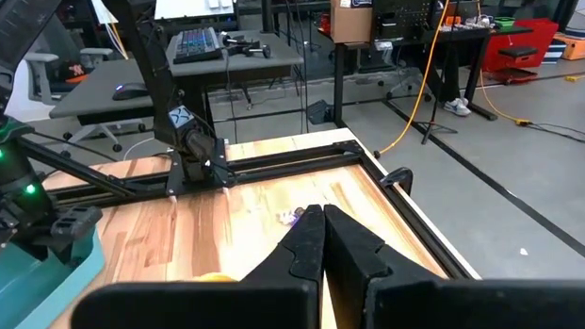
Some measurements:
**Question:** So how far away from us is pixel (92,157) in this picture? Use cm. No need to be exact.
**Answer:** Depth: 247 centimeters.

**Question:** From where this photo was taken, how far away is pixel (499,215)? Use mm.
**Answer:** Approximately 1734 millimeters.

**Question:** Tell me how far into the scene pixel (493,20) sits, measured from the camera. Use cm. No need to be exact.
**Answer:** About 252 centimeters.

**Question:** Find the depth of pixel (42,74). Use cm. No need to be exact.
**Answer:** Pixel (42,74) sits about 217 centimeters away.

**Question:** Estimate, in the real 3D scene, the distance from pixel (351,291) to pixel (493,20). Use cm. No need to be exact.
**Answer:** Around 322 centimeters.

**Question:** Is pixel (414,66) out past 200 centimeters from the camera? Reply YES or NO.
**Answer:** YES

